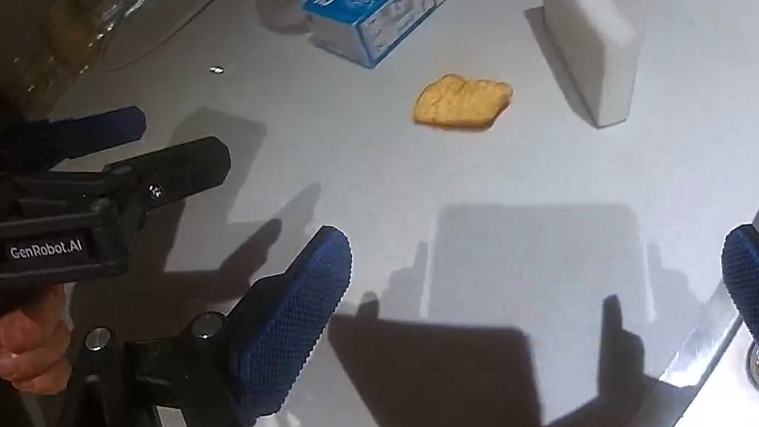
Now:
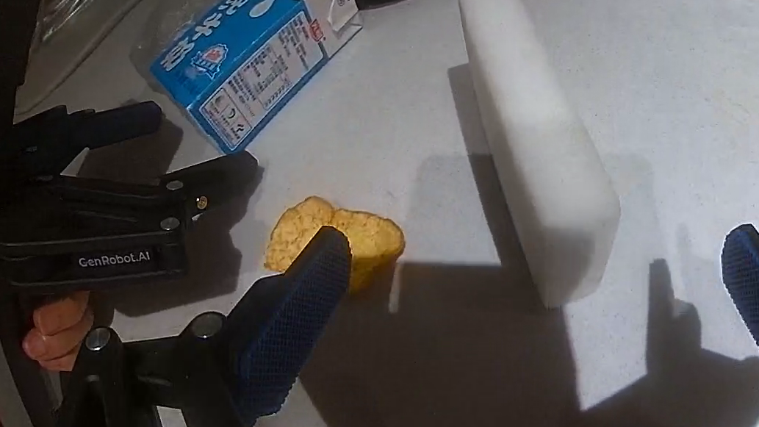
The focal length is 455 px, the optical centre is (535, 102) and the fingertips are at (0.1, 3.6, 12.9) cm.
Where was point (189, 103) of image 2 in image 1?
[353, 21]
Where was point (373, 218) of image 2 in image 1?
[491, 84]
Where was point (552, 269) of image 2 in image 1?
[604, 99]
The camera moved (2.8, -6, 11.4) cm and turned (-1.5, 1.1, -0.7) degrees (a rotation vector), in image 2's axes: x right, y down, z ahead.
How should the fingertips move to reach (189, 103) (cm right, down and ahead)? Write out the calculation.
Match in image 1: (353, 21)
Lens distortion: too large to triangulate
Depth by eye ≈ 15.3 cm
Right of the camera ≈ -14.8 cm
Down from the camera ≈ 0.0 cm
From the fingertips = (right, down, depth) - fingertips = (-14.8, 0.0, 15.3) - (0.1, 3.6, 12.9) = (-14.9, -3.6, 2.4) cm
Would the fingertips close on that exact spot? no
